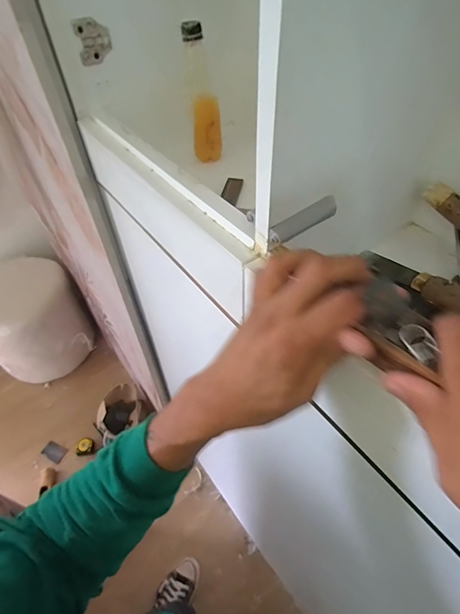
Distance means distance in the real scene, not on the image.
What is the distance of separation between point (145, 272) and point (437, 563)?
1134 millimetres

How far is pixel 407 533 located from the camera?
109.0 centimetres

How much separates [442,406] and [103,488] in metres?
0.276

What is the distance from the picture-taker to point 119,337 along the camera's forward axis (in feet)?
4.597

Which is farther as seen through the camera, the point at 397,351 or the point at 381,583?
the point at 381,583

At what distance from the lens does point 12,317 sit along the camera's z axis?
1.493 meters

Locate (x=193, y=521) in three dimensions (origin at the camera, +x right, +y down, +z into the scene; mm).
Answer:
(-139, 816, 1381)

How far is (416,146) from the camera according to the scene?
0.409 metres

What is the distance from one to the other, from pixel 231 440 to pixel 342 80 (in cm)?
134.9

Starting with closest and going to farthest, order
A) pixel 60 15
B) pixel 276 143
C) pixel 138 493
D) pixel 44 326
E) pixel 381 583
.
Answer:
pixel 276 143
pixel 138 493
pixel 60 15
pixel 381 583
pixel 44 326

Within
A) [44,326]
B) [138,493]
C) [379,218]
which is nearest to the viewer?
[138,493]

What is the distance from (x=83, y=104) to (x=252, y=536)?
54.68 inches

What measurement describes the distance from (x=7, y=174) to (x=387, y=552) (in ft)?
5.411

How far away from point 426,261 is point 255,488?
115.8 centimetres

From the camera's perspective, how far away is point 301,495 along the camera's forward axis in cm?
129.2

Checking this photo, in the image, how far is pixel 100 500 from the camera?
31.9 centimetres

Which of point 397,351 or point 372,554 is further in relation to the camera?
point 372,554

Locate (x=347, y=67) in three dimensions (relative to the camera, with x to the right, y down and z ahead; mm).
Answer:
(89, -181, 274)

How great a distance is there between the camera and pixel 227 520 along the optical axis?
1345 millimetres

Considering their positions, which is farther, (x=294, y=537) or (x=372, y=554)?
(x=294, y=537)

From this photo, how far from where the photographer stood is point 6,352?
5.054ft

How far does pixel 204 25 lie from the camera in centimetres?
51.7

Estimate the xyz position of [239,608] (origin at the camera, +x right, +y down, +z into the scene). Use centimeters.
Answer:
(3.2, 100.7, 121.0)
